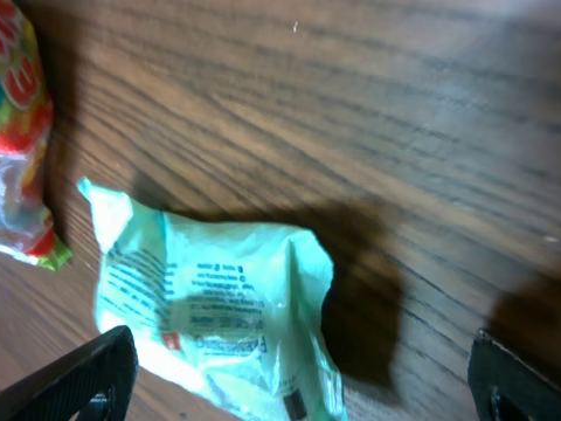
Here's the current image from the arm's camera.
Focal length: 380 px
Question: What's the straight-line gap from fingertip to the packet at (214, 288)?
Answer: 3.3 centimeters

